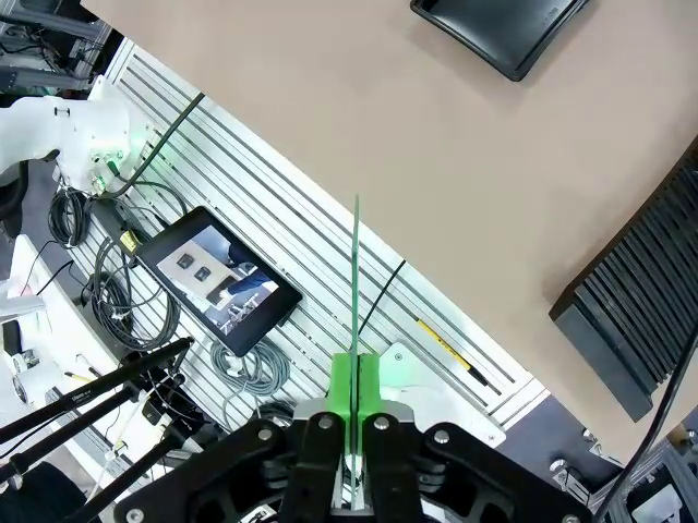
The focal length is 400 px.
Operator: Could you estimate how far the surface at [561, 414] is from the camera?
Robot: Close to 127 centimeters.
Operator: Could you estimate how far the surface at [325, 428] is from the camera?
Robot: Close to 10 centimeters.
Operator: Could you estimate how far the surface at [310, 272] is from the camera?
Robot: Close to 61 centimeters.
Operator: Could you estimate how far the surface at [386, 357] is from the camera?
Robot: Close to 60 centimeters.
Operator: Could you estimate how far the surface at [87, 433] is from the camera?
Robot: Close to 90 centimeters.
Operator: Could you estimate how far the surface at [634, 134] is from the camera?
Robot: Close to 32 centimeters.
